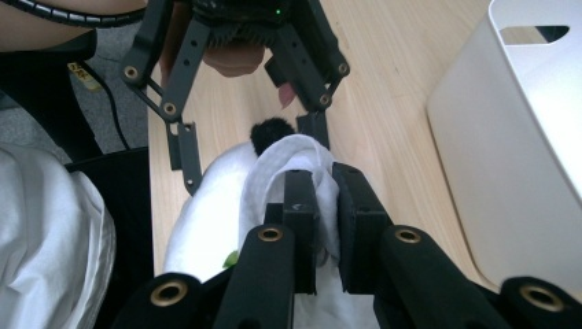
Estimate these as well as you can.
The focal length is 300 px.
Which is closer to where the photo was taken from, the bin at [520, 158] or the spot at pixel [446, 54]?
The bin at [520, 158].

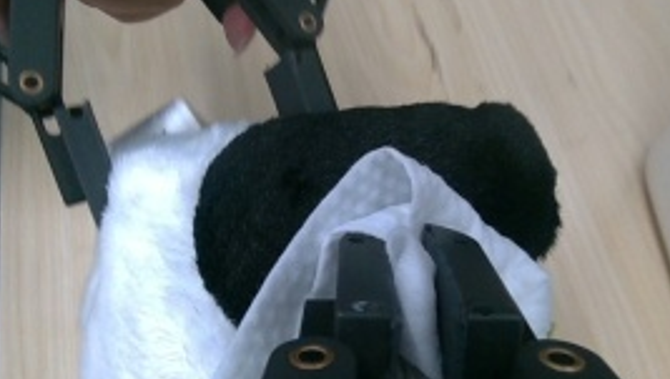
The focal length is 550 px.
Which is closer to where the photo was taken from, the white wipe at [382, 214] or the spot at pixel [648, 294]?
The white wipe at [382, 214].

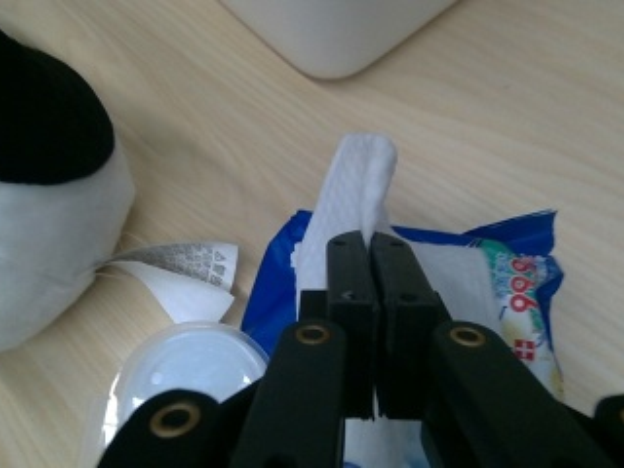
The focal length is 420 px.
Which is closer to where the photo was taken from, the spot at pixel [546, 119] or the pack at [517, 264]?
The pack at [517, 264].

